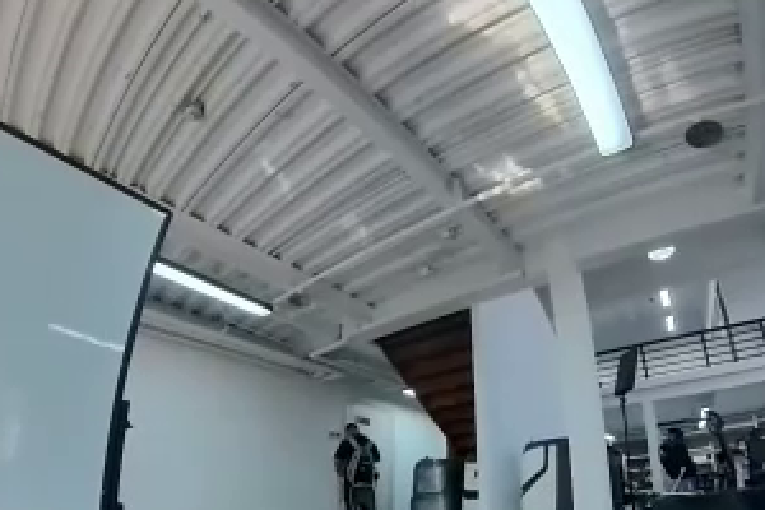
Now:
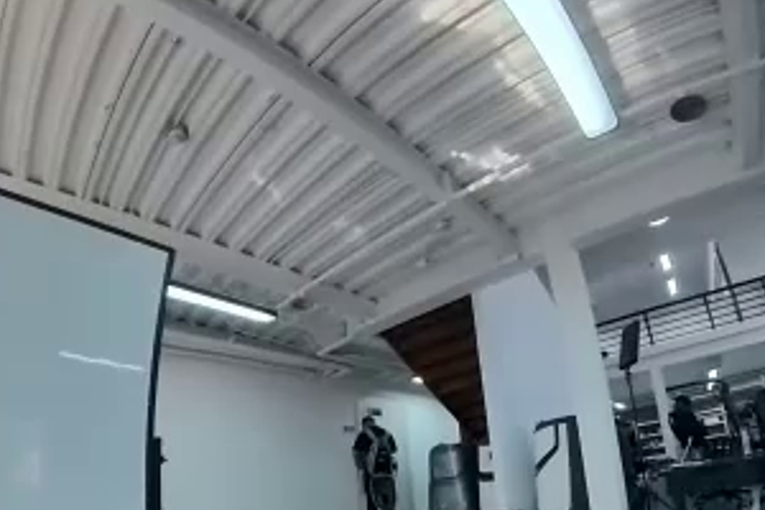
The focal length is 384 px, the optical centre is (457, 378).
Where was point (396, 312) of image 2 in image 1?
[393, 319]
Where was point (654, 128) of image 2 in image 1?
[667, 154]
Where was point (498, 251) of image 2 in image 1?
[502, 266]
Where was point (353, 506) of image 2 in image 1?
out of view
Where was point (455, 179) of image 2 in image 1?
[465, 188]
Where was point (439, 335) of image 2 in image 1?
[434, 348]
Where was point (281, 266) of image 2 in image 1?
[282, 260]
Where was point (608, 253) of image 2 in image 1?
[608, 282]
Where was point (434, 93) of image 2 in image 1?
[453, 97]
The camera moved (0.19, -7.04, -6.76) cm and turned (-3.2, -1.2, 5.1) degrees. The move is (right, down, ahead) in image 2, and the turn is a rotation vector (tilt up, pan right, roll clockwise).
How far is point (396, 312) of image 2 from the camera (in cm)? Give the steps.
Same point in image 1: (393, 319)
Lens distortion: small
Without the rotation = (393, 319) rotated by (3.2, 1.2, -5.1) degrees = (395, 303)
Disparity in y = 303 − 312 = -9 px, too small to triangulate
Depth by eye ≈ 366.7 cm
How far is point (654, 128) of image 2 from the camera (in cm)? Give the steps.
Same point in image 1: (667, 154)
Lens distortion: too large to triangulate
Depth by eye ≈ 199.9 cm
